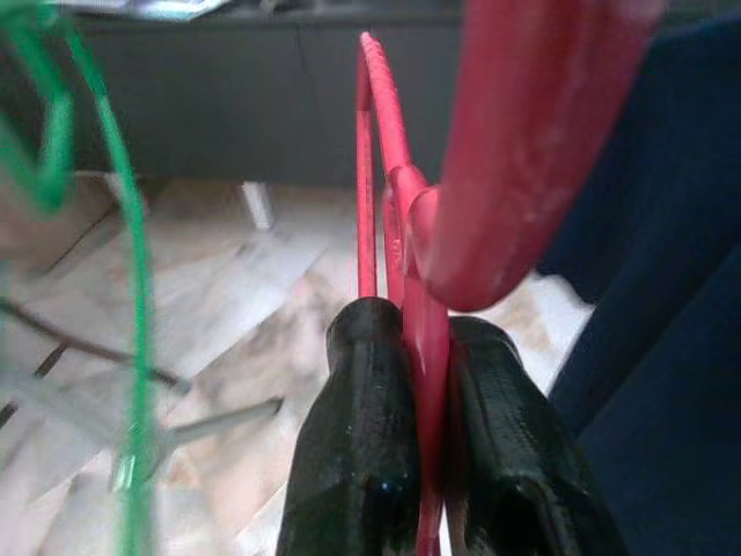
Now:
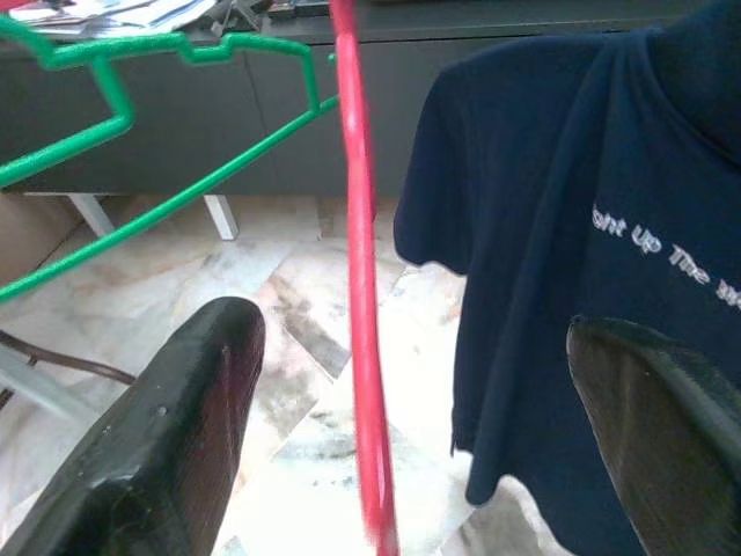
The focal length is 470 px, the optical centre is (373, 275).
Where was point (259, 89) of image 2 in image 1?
[309, 70]
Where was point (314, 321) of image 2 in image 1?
hidden
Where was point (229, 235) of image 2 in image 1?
[266, 224]
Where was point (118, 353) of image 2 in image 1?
[147, 343]
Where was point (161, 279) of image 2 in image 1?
[194, 267]
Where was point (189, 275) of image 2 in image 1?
[223, 264]
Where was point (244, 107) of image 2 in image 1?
[291, 89]
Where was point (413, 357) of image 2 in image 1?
hidden
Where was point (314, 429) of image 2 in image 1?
hidden
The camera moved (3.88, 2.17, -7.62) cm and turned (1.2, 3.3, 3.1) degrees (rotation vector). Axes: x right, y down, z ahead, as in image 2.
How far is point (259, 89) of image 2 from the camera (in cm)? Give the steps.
Match in image 1: (309, 70)
Lens distortion: small
Without the rotation = (309, 70) rotated by (-1.2, -3.3, -3.1) degrees = (271, 84)
Shift in x = 271 - 259 = 12 px
Pixels from centre = 271 - 373 = -102 px
Depth = (focal length * move right - pixels from centre * move ahead) / shift = (470 * 3.88 - (-102) * (-7.62)) / 12 = (1823.6 - 777.24) / 12 = 1046.36 / 12 = 87.2 cm
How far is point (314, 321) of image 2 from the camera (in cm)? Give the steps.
Match in image 1: hidden, so can't triangulate
Depth ≈ 109.3 cm
